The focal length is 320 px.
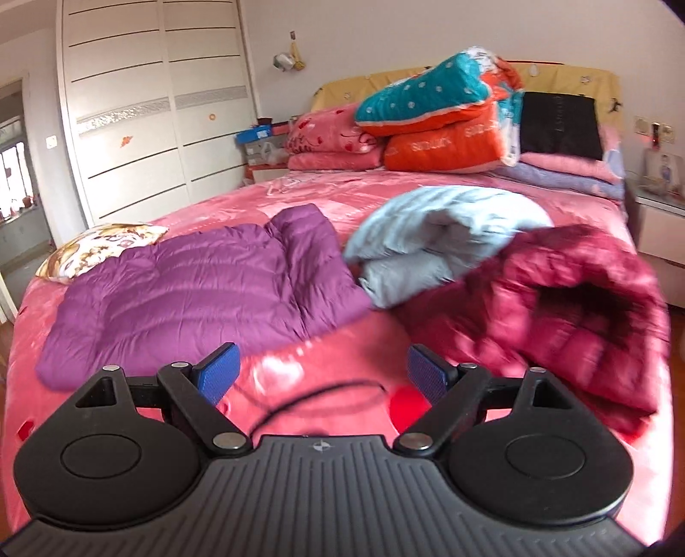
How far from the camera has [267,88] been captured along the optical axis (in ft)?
7.047

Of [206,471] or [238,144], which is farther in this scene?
[238,144]

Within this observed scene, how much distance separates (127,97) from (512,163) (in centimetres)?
231.8

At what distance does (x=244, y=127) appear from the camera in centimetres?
232.7

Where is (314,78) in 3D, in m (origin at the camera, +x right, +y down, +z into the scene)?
(-0.165, -1.425, 1.873)

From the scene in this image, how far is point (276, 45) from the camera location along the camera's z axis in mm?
1872

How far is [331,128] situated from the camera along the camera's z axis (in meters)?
1.471

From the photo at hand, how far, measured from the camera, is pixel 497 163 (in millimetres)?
1008

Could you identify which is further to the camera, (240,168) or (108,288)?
(240,168)

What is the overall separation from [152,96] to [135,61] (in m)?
0.321

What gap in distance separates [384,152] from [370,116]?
0.188m

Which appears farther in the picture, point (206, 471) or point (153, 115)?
point (153, 115)

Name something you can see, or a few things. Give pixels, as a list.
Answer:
- dark red puffer jacket [557,309]
- light blue garment [433,240]

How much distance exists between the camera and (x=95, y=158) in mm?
1545

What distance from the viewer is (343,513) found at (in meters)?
0.042

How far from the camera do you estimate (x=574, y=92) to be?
3.106 feet

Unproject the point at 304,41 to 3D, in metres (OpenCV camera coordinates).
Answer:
(-0.235, -1.690, 1.745)

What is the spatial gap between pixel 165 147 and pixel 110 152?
1.417 ft
